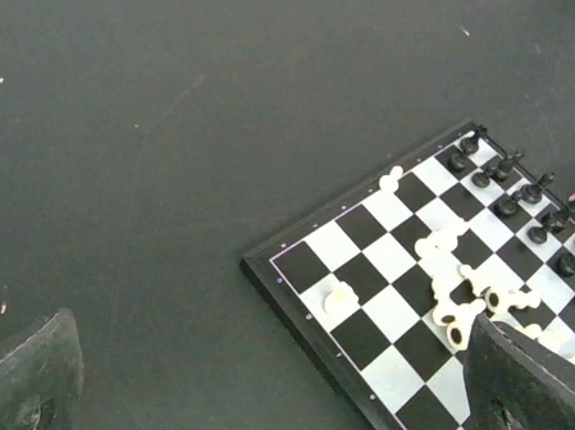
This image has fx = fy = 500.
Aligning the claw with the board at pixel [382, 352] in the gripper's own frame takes 7 centimetres to the right and 18 centimetres down.
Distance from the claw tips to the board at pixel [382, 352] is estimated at 26 centimetres.
